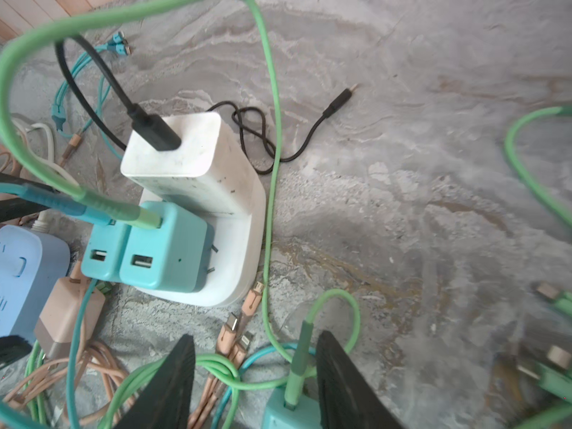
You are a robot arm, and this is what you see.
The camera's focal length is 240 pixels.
### How distant is the surface at column 222, row 71 from the surface at column 67, row 171?
[A] 218 mm
[B] 117 mm
A

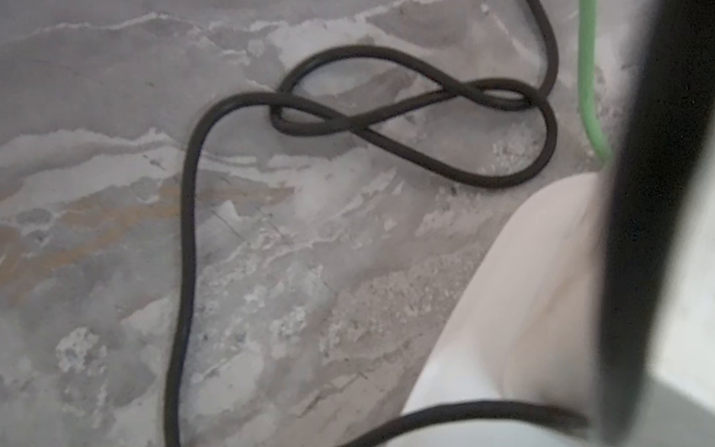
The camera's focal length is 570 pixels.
### How distant is the surface at column 254, row 237 from the surface at column 237, row 155? Measure in mm.
20 mm

